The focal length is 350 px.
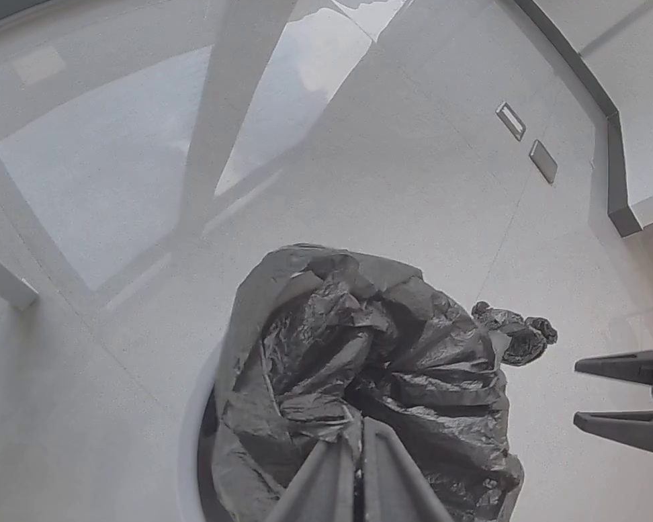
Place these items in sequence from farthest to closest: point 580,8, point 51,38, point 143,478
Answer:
point 580,8
point 51,38
point 143,478

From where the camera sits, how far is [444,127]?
2.463 feet

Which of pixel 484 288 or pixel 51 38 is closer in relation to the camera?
pixel 51 38

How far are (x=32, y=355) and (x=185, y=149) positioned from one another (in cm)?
31.7

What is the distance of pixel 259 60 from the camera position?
56.1 centimetres

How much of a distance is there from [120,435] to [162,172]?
31.8 centimetres

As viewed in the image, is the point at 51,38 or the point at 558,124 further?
the point at 558,124

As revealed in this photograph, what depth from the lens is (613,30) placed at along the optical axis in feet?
4.659

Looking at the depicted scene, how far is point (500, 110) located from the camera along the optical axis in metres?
0.939

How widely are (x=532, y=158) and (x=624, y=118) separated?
4.721 ft

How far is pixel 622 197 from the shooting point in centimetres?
114.2

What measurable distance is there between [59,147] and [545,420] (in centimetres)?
96.4

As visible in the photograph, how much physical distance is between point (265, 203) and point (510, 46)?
1.472 m

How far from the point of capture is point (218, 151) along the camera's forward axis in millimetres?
473

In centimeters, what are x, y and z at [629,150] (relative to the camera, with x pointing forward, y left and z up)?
(131.9, -151.5, 53.7)

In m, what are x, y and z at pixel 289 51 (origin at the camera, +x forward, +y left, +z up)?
(0.602, 0.075, 0.402)

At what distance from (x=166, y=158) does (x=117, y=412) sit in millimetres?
317

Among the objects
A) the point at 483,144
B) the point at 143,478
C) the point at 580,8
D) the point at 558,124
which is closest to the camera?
the point at 143,478

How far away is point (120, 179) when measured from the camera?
0.398m

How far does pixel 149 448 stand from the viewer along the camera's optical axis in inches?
12.94

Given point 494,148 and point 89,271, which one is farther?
point 494,148

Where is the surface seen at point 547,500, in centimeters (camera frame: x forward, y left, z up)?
(55.3, -44.5, -50.3)

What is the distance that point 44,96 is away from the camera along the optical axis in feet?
1.224
